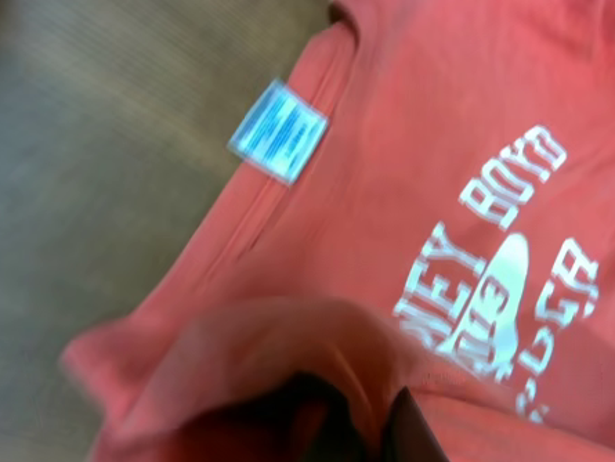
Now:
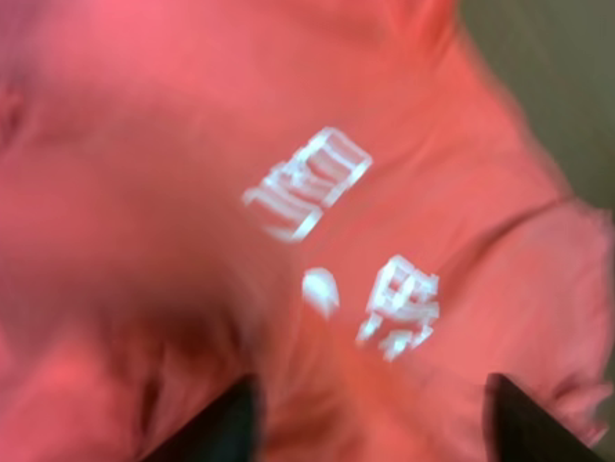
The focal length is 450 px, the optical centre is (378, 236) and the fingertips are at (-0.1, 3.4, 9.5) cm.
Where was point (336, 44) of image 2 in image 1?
[557, 59]
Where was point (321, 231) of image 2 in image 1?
[529, 202]
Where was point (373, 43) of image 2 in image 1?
[587, 58]
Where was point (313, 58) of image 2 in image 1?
[538, 69]
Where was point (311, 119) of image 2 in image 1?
[530, 117]
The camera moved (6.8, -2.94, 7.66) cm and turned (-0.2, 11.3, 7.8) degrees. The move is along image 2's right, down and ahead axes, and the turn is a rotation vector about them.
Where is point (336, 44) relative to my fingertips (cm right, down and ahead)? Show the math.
Same point in image 1: (557, 59)
Lens distortion: small
Without the rotation = (557, 59) rotated by (0.2, -11.3, -7.8) degrees = (437, 50)
Disparity in x = 437 − 336 = 101 px
Pixels from centre = 437 − 378 = 59 px
Depth = (focal length × move right − pixels from centre × move ahead) ÷ disparity = (450 × 6.8 − 59 × 7.66) ÷ 101 = (3060 − 451.94) ÷ 101 = 2608.06 ÷ 101 = 25.8 cm
Right of the camera = (x − centre x) × depth ÷ focal length = (336 − 378) × 25.8 ÷ 450 = -2.4 cm
Down from the camera = (y − centre y) × depth ÷ focal length = (44 − 236) × 25.8 ÷ 450 = -11.0 cm
From the fingertips = (right, down, depth) − fingertips = (-2.4, -11.0, 25.8) − (-0.1, 3.4, 9.5) = (-2.3, -14.4, 16.3) cm
Would closing now pinch that exact spot? no
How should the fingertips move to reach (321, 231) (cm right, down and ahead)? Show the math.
Same point in image 1: (529, 202)
Lens distortion: small
Without the rotation = (529, 202) rotated by (0.2, -11.3, -7.8) degrees = (430, 188)
Disparity in x = 430 − 321 = 109 px
Pixels from centre = 430 − 378 = 52 px
Depth = (focal length × move right − pixels from centre × move ahead) ÷ disparity = (450 × 6.8 − 52 × 7.66) ÷ 109 = (3060 − 398.32) ÷ 109 = 2661.68 ÷ 109 = 24.4 cm
Right of the camera = (x − centre x) × depth ÷ focal length = (321 − 378) × 24.4 ÷ 450 = -3.1 cm
Down from the camera = (y − centre y) × depth ÷ focal length = (231 − 236) × 24.4 ÷ 450 = -0.3 cm
From the fingertips = (right, down, depth) − fingertips = (-3.1, -0.3, 24.4) − (-0.1, 3.4, 9.5) = (-3.0, -3.7, 14.9) cm
Would closing now pinch that exact spot? no
